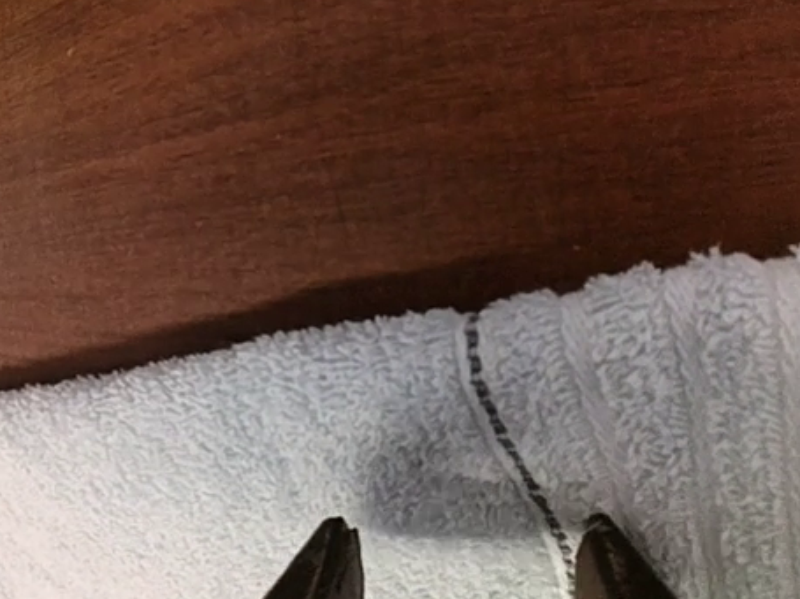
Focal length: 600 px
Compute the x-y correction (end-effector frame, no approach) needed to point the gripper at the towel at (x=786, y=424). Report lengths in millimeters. 47 to the right, then 29 up
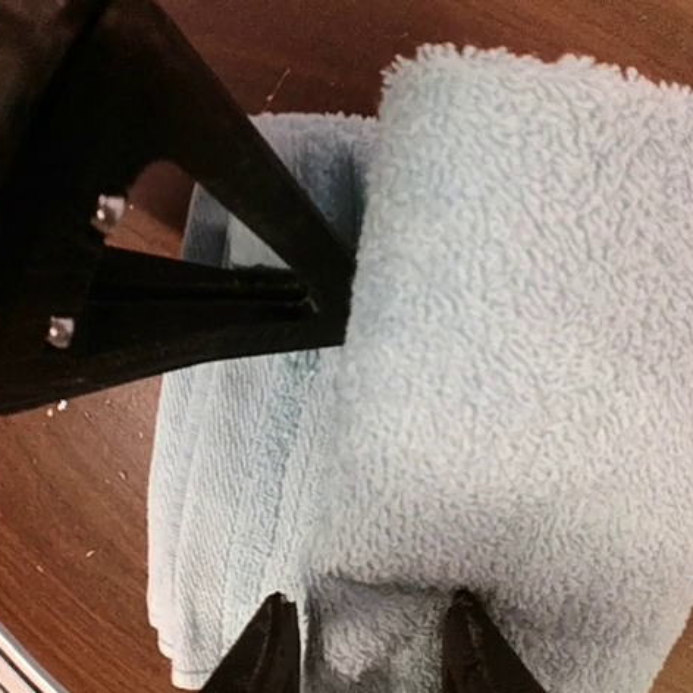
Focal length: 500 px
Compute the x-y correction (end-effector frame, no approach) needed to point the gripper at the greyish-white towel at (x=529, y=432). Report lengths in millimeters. 28 to the right, then 40 up
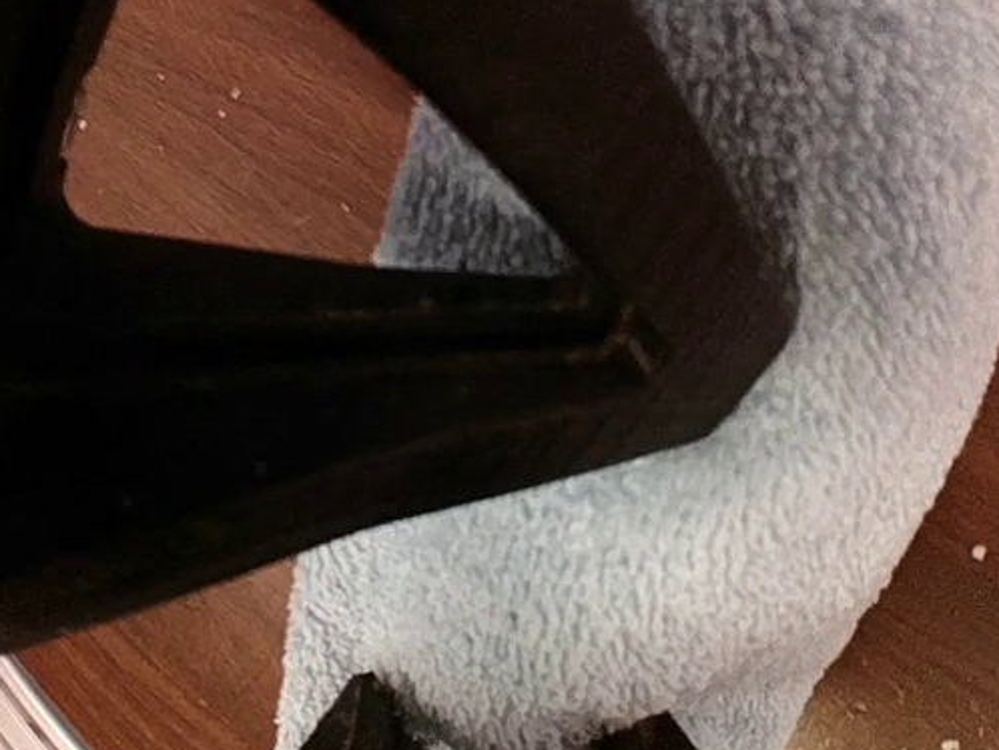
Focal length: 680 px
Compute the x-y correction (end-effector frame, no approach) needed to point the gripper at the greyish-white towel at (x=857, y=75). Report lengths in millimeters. 38 to the right, then 88 up
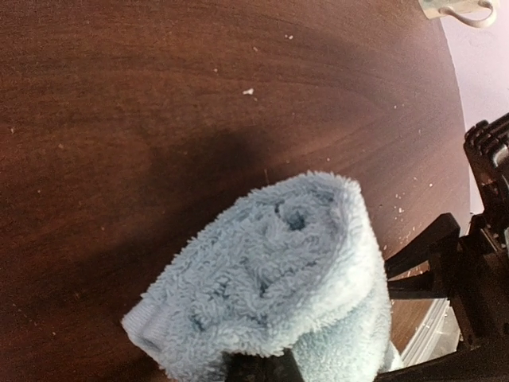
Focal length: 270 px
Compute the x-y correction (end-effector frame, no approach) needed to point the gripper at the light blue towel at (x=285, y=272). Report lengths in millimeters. 6 to the right, then 35 up
